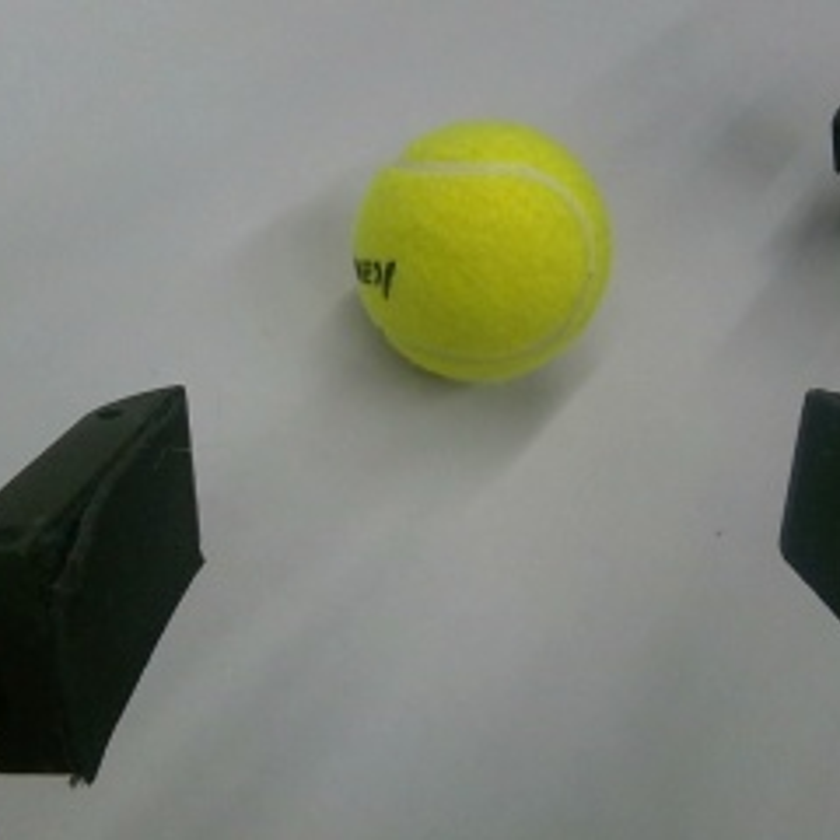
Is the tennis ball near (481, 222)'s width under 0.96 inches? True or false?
false

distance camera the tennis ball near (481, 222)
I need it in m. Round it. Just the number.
0.17

